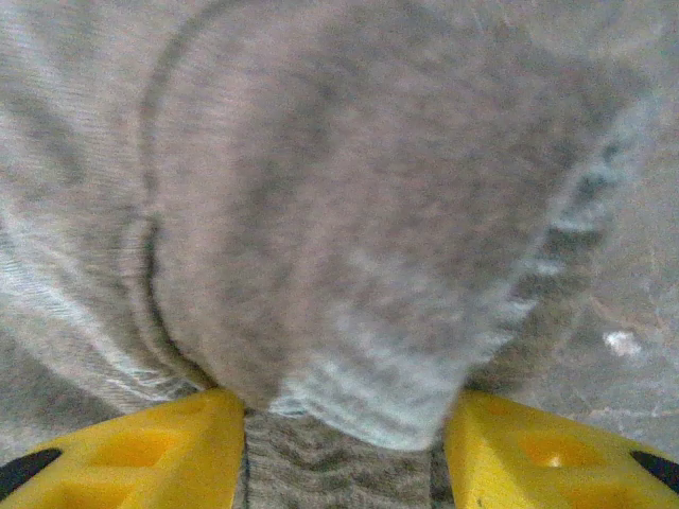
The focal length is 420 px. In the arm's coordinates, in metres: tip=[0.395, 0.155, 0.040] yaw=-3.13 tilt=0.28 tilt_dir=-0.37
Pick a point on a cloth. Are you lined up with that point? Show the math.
Cloth: pixel (350, 212)
Spot straight below the gripper: (345, 406)
Gap right in the image ≈ 0.001 m
Gap up in the image ≈ 0.045 m
Image right, in the arm's axes = (cos(yaw), sin(yaw)) = (cos(-3.13), sin(-3.13)) = (-1.000, -0.012)
Image up, in the arm's axes = (-sin(yaw), cos(yaw)) = (0.012, -1.000)
Move = gap right · image right + gap up · image up = 0.001 · (-1.000, -0.012) + 0.045 · (0.012, -1.000) = (0.000, -0.045) m
New position = tip + move = (0.395, 0.155) + (0.000, -0.045) = (0.395, 0.110) m
Length of the move = √(0.000² + (-0.045)²) = 0.045 m
Lined up (within 0.02 m)? 0.045 ≥ 0.02, so no
